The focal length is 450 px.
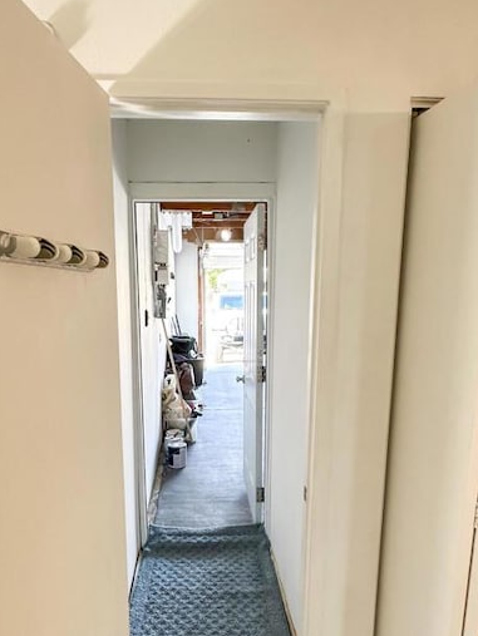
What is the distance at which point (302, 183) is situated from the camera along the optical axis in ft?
6.45

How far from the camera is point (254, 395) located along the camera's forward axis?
3.06m

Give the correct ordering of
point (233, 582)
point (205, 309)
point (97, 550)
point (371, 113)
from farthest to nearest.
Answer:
point (205, 309), point (233, 582), point (371, 113), point (97, 550)

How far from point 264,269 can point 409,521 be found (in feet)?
5.88

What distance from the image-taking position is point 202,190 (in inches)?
99.5

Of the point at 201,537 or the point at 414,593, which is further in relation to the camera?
the point at 201,537

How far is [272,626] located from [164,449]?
2.29 meters

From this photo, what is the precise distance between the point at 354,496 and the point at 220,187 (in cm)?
179

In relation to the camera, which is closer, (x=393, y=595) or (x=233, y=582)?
(x=393, y=595)

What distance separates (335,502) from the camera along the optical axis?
4.59ft

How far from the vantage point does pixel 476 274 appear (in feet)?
3.49

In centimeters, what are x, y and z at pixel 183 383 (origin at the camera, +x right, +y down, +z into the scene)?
(-69, 83, 544)

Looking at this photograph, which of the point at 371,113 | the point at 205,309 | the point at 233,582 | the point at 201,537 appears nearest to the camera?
the point at 371,113

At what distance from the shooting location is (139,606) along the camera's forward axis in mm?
2103

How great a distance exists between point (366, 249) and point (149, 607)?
1.99 metres

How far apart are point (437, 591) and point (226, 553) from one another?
5.72 ft

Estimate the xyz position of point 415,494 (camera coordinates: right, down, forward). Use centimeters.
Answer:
(50, 51, 125)

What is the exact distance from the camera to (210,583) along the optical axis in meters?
2.30

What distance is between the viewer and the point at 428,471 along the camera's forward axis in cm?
120

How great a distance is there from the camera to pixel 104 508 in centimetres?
117

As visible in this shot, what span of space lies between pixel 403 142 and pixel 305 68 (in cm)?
34

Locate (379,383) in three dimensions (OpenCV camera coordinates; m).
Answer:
(0.43, 0.21, 1.39)
